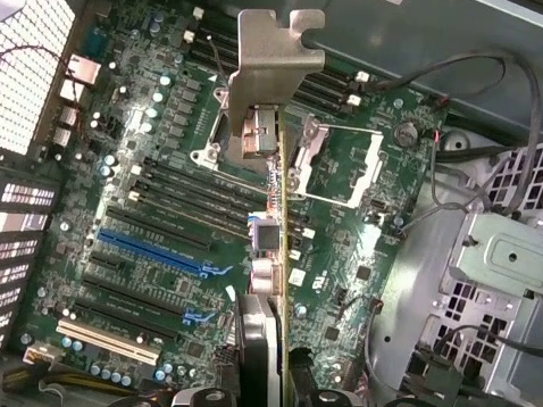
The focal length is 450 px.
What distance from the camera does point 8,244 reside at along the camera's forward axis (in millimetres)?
296

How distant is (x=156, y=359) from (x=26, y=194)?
16.3 centimetres

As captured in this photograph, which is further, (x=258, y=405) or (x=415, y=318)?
(x=415, y=318)

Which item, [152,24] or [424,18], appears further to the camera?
[152,24]

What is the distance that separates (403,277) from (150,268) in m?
0.224

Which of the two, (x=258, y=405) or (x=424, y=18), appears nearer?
(x=258, y=405)

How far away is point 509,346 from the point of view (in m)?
0.318

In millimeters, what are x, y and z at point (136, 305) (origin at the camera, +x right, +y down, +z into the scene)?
(-112, 85, 362)

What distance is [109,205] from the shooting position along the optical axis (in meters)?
0.364

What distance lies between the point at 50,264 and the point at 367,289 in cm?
26.9

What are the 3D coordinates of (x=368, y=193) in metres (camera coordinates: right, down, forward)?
(0.082, -0.008, 0.391)

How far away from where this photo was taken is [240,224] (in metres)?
0.374

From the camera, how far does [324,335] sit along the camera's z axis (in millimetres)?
381

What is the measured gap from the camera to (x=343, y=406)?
108 millimetres

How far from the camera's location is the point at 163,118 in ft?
1.219

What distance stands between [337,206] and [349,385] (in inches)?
6.10

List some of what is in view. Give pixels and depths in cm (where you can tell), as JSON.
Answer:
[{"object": "drive cage", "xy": [511, 266], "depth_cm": 32.0}, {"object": "gpu", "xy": [272, 293]}, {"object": "bracket", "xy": [267, 73]}]

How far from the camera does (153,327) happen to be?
36.2cm
